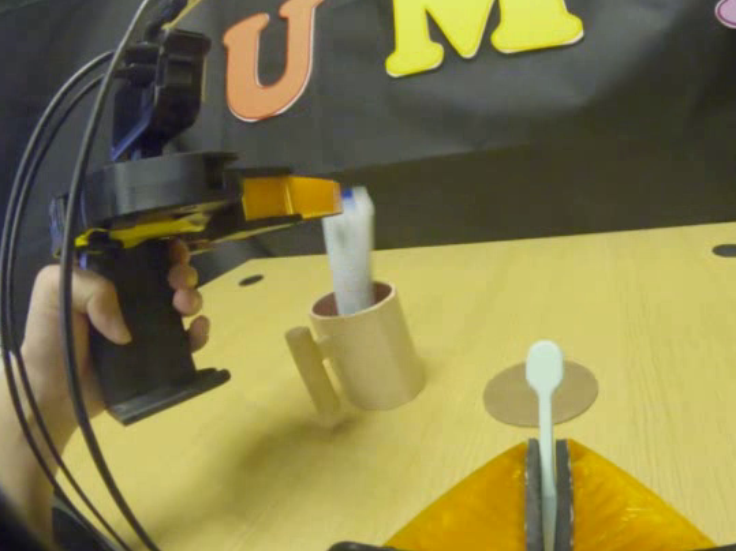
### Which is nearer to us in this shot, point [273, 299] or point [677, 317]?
When point [273, 299] and point [677, 317] are compared by distance to the camera, the closer is point [677, 317].

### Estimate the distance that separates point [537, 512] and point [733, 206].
Between point [537, 512] and point [733, 206], the distance is 68 cm.

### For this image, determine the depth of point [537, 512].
The photo places point [537, 512] at a depth of 9 cm.

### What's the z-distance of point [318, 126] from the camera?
Seen from the camera, point [318, 126] lies at a depth of 87 cm.

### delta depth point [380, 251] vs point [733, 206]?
The depth gap between point [733, 206] and the farther point [380, 251] is 36 cm.

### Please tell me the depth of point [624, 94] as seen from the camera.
Point [624, 94] sits 52 cm from the camera.

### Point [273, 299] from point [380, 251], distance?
Straight-line distance, point [273, 299] to point [380, 251]: 24 cm.

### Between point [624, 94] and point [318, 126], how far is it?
Measured point to point, point [318, 126] and point [624, 94] are 60 cm apart.

